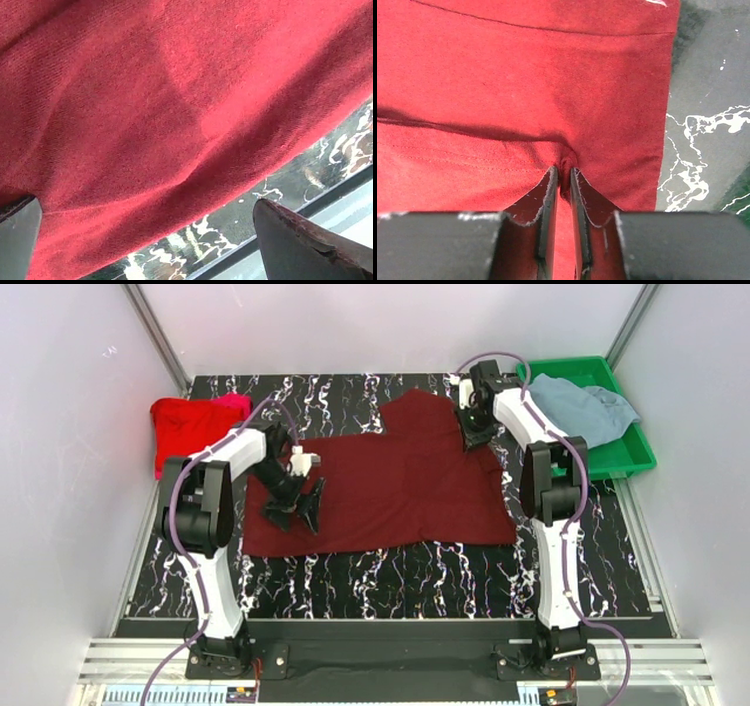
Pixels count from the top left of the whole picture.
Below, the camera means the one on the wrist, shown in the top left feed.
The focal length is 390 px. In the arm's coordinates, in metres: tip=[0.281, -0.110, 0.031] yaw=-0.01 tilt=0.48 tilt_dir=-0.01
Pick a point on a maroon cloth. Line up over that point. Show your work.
Maroon cloth: at (127, 64)
Going straight down, the gripper lands at: (128, 181)
Gap right in the picture ≈ 0.004 m
Gap up in the picture ≈ 0.052 m
Picture right, in the arm's axes = (cos(yaw), sin(yaw)) = (cos(-0.01), sin(-0.01)) = (1.000, -0.010)
Picture up, in the arm's axes = (-sin(yaw), cos(yaw)) = (0.010, 1.000)
Move = gap right × picture right + gap up × picture up = 0.004 × (1.000, -0.010) + 0.052 × (0.010, 1.000) = (0.005, 0.052) m
Target = tip + move = (0.281, -0.110) + (0.005, 0.052) = (0.286, -0.058) m
Length of the move = √(0.005² + 0.052²) = 0.052 m
Lined up to begin with (within 0.02 m)? 0.052 ≥ 0.02, so no
